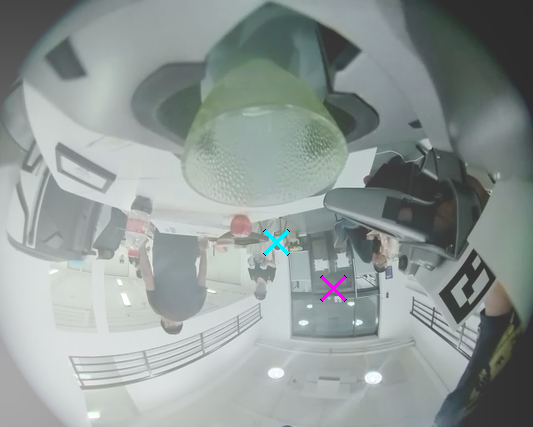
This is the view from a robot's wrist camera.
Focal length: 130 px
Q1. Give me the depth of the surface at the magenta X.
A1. around 4.40 meters

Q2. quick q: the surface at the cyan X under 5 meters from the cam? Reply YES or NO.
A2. YES

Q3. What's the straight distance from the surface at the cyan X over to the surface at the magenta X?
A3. around 3.82 meters

